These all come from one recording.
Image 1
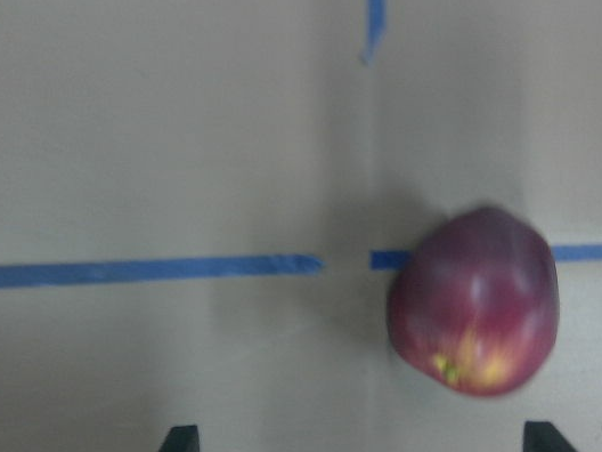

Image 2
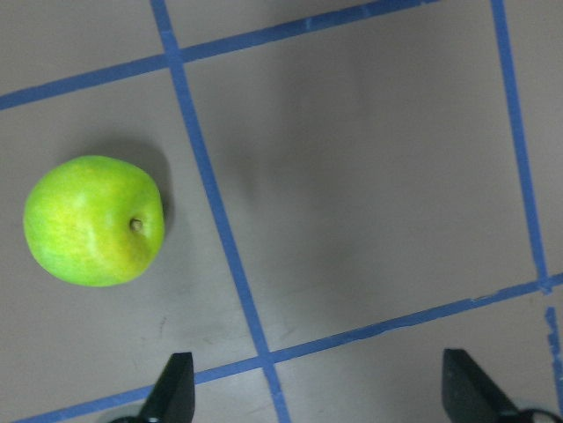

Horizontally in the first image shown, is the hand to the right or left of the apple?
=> Left.
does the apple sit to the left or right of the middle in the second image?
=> Left.
